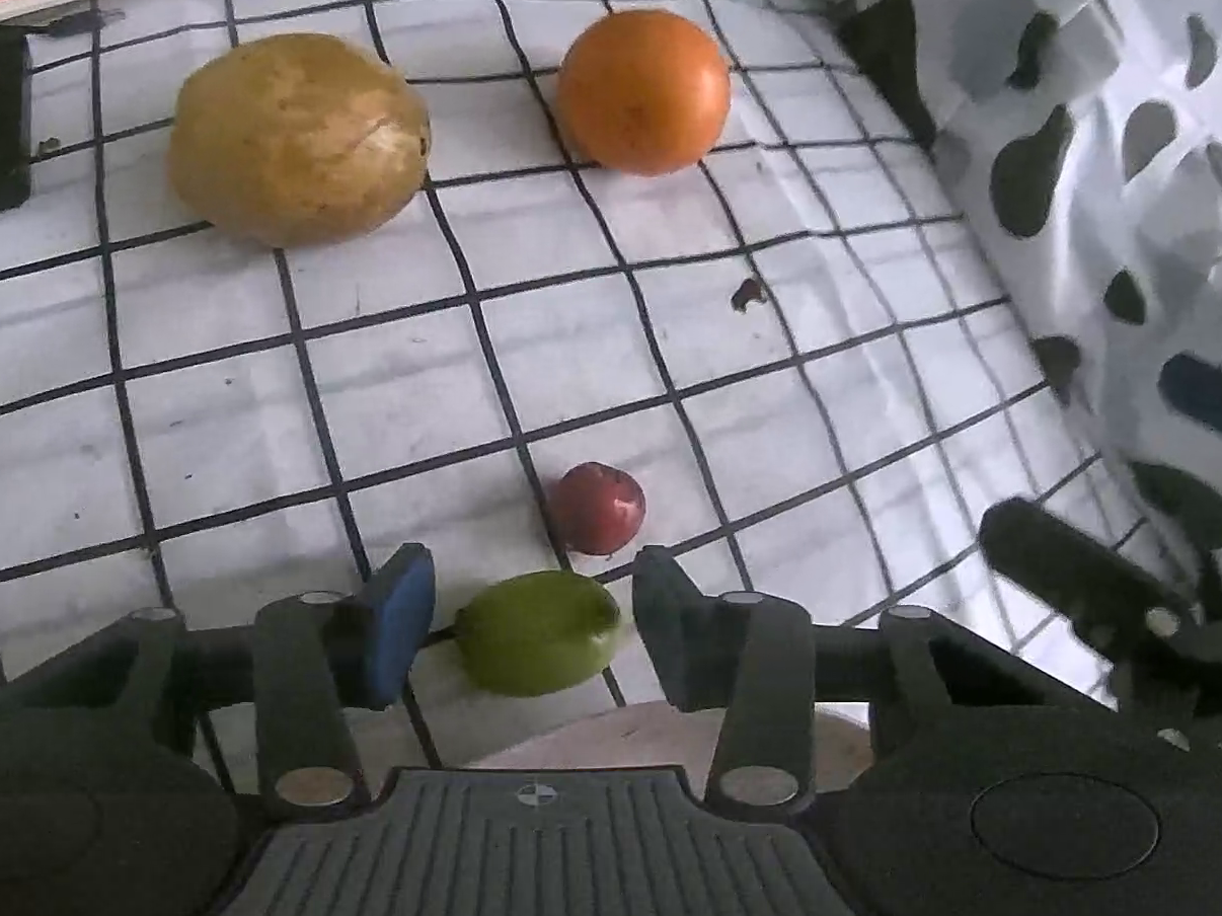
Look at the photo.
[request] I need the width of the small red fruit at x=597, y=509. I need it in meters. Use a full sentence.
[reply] The physical width of the small red fruit at x=597, y=509 comes out to 0.023 meters.
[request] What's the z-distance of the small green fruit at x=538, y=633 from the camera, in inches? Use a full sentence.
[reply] Relative to the camera, the small green fruit at x=538, y=633 sits at a depth of 6.0 inches.
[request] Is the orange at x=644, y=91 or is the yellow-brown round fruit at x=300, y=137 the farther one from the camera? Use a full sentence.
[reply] Of the orange at x=644, y=91 and the yellow-brown round fruit at x=300, y=137, the more remote from the camera is the orange.
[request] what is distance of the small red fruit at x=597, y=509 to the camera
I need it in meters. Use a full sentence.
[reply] From where the picture was taken, the small red fruit at x=597, y=509 is about 0.174 meters away.
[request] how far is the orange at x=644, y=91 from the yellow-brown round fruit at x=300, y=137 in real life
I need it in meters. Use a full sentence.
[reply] The estimated distance from the orange at x=644, y=91 to the yellow-brown round fruit at x=300, y=137 is 0.097 meters.
